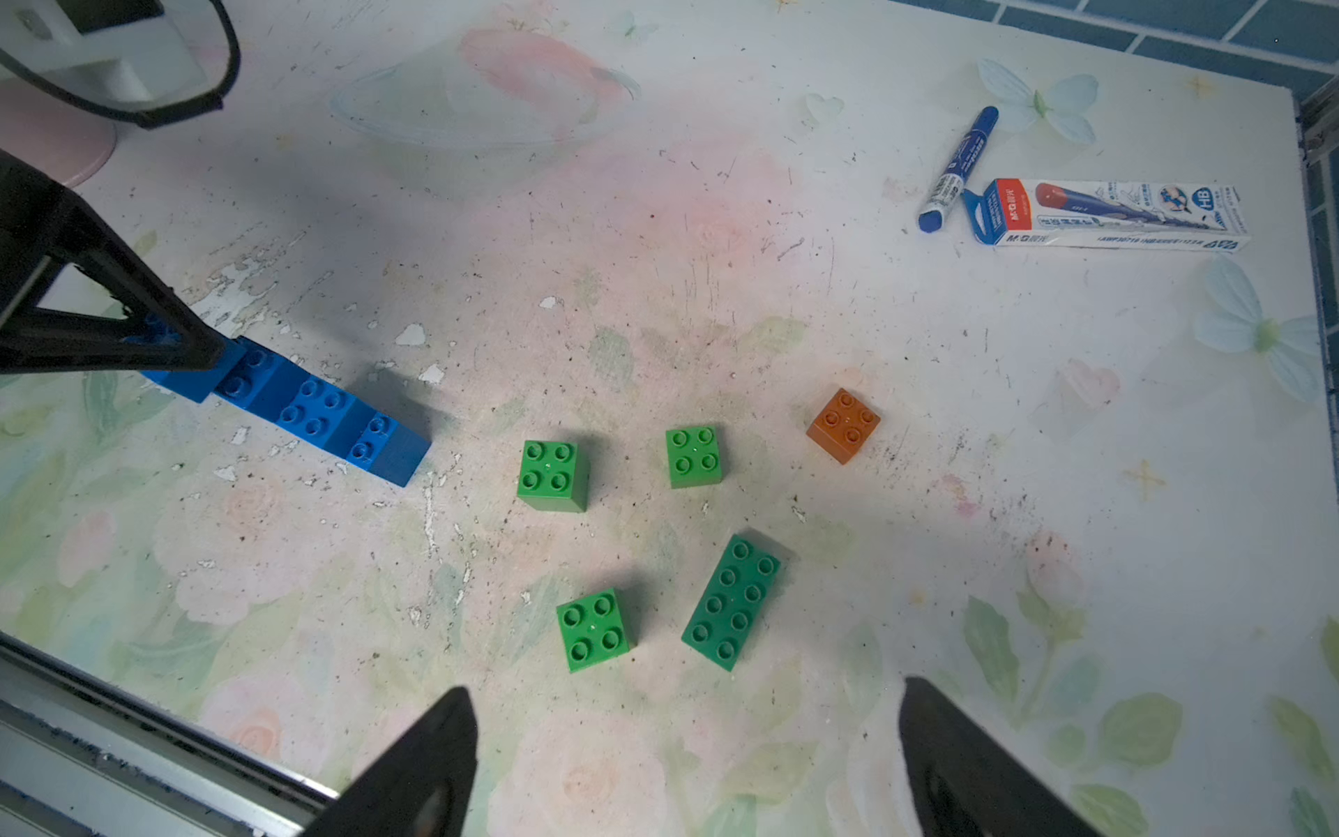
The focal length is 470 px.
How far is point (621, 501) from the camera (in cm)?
30.2
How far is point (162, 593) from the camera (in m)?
0.287
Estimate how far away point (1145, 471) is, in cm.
30.3
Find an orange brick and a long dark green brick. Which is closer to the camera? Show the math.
Orange brick: pixel (844, 425), depth ≈ 29.3 cm
Long dark green brick: pixel (731, 600), depth ≈ 26.3 cm
Compare the depths: 26.3 < 29.3
Closer: long dark green brick
